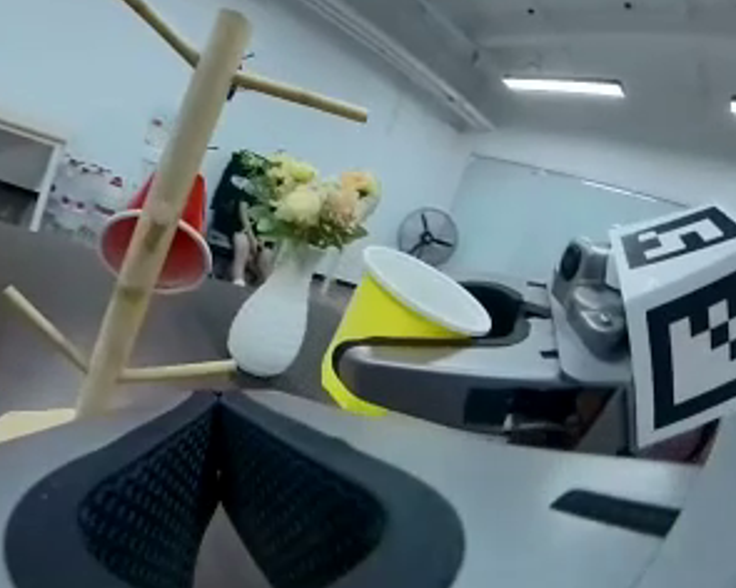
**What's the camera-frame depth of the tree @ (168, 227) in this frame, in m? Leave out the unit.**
0.163

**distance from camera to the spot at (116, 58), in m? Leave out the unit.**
2.180

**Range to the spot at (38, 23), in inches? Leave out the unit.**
64.3

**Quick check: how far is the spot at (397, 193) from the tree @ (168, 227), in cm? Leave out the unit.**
487.0

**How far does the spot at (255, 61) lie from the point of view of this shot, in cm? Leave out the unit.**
299.4

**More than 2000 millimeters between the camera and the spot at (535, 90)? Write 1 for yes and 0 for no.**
1

